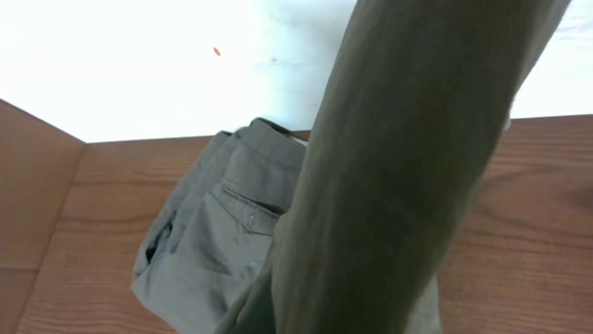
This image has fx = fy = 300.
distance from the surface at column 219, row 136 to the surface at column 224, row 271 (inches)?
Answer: 7.9 inches
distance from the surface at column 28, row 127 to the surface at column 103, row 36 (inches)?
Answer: 11.0 inches
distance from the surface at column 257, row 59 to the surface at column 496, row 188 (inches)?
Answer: 12.1 inches
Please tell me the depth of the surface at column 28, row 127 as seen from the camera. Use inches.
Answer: 18.0 inches
